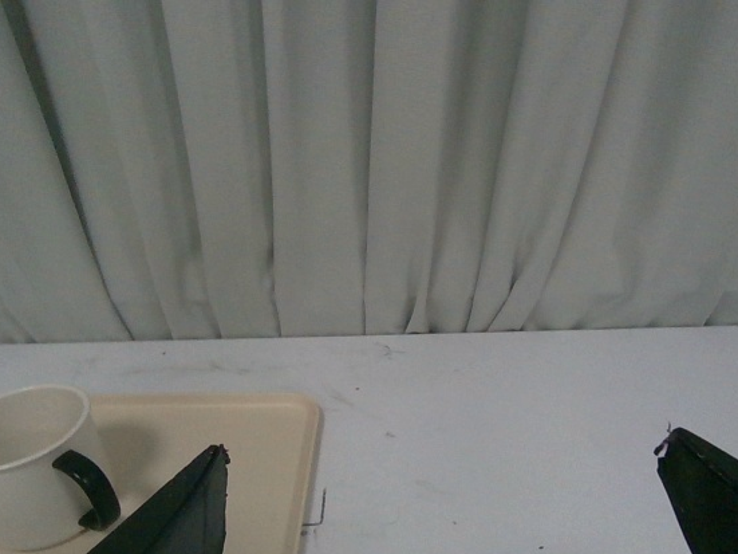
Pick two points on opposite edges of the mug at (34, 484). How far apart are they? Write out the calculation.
Real size ≈ 11.7 cm
Opposite edges: (5, 395), (54, 544)
Size in pixels = √((54 − 5)² + (544 − 395)²) = 157 px
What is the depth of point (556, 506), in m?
0.420
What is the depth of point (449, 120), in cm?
48.4
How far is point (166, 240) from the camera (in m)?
0.540
